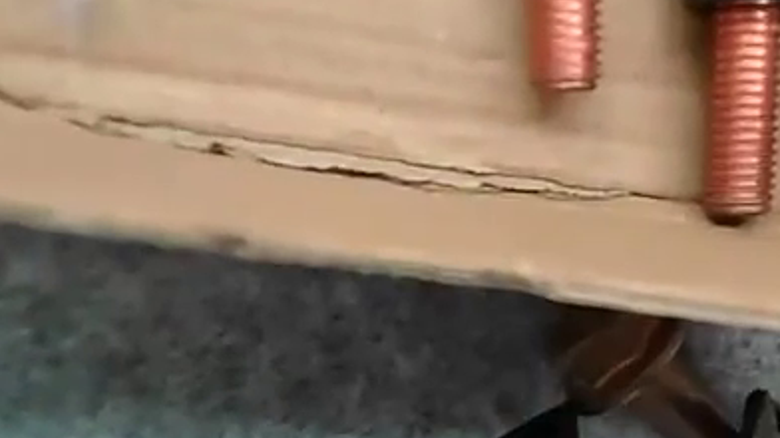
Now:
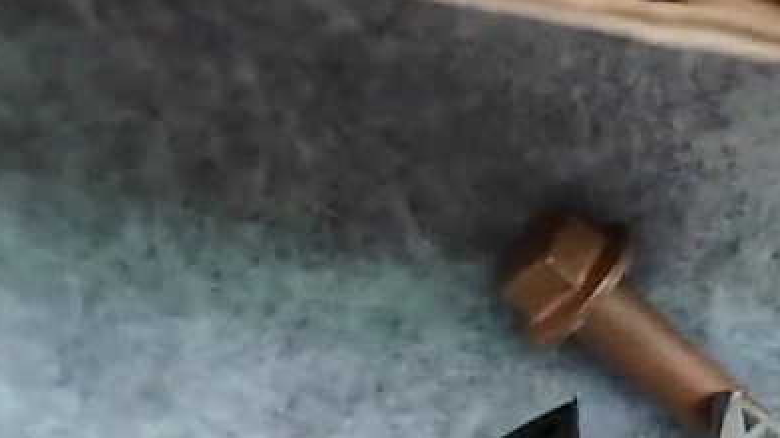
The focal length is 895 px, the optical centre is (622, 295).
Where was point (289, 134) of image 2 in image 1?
[385, 350]
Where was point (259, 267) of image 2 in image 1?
out of view
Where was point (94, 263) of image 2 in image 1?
out of view
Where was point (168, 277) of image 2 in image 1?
out of view
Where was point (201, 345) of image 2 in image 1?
out of view
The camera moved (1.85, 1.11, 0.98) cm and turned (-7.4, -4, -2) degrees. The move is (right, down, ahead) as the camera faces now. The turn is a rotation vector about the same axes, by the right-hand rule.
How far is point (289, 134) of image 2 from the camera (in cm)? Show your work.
Match in image 1: (385, 350)
Lens distortion: small
Corrected for the turn = (385, 350) rotated by (7.4, 4, 2) degrees = (451, 227)
Shift in x = 451 − 289 = 162 px
Pixels from centre = 451 − 622 = -171 px
Depth = (focal length × move right − pixels from centre × move ahead) ÷ shift = (895 × 1.85 − (-171) × 0.98) ÷ 162 = (1655.75 − (-167.58)) ÷ 162 = 1823.33 ÷ 162 = 11.3 cm
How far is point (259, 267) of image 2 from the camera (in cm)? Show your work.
Match in image 1: out of view, so can't triangulate
Depth ≈ 11.9 cm
